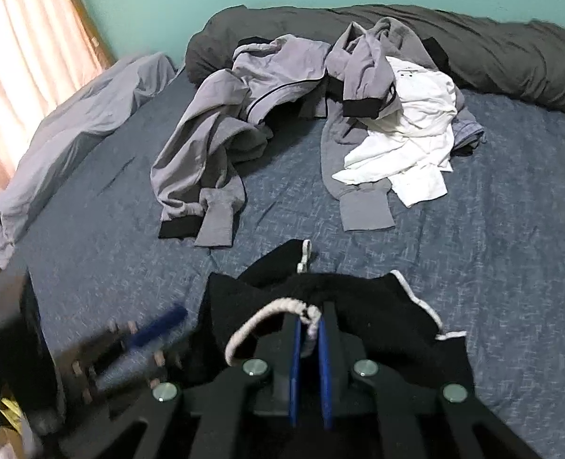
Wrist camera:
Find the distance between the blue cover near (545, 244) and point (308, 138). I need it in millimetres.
515 mm
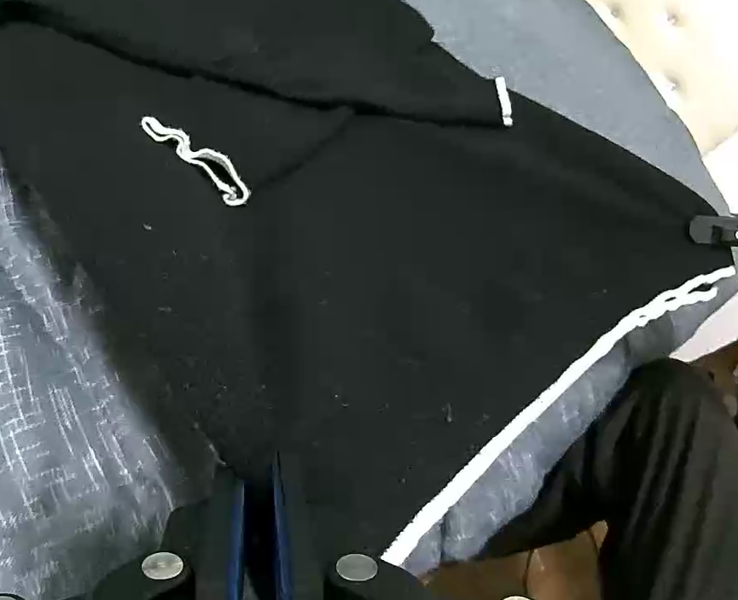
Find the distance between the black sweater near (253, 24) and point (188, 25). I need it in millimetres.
55 mm
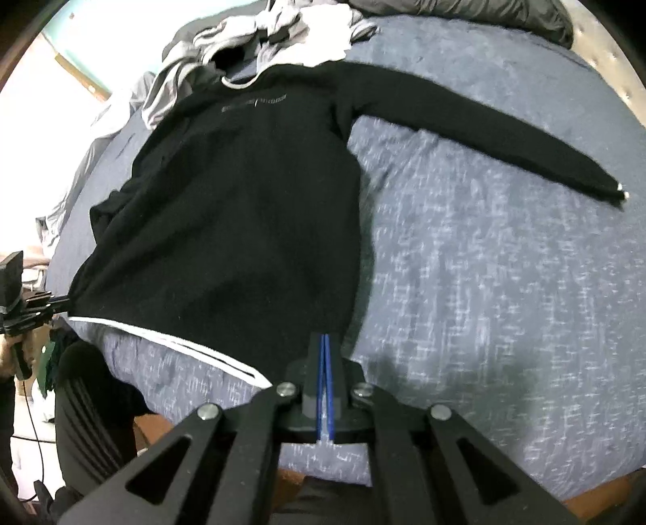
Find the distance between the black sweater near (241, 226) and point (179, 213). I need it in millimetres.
120 mm
